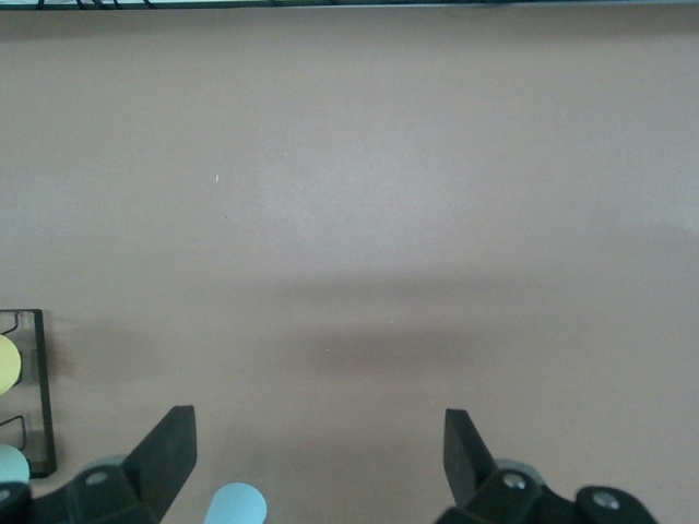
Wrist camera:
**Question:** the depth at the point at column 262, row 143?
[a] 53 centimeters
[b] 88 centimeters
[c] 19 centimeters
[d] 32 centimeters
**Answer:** a

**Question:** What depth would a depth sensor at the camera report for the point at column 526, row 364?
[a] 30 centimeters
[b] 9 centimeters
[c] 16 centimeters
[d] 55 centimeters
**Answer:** d

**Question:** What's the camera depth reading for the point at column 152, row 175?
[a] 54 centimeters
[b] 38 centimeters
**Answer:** a

